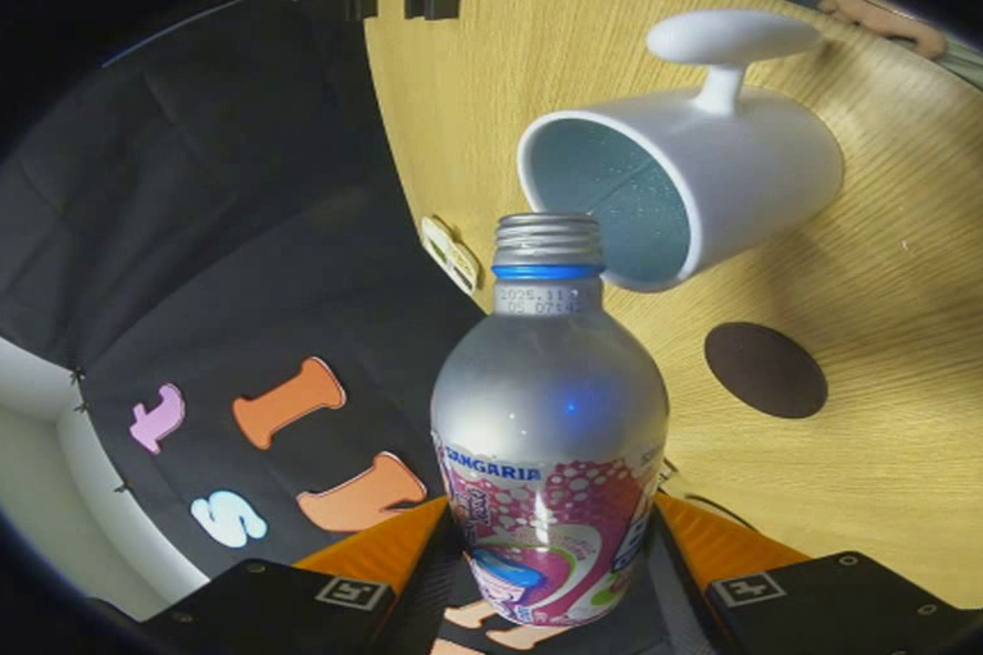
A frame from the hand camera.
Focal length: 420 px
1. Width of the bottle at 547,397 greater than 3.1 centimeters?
yes
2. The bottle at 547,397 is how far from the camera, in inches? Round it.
4 inches
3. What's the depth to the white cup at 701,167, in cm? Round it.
8 centimeters
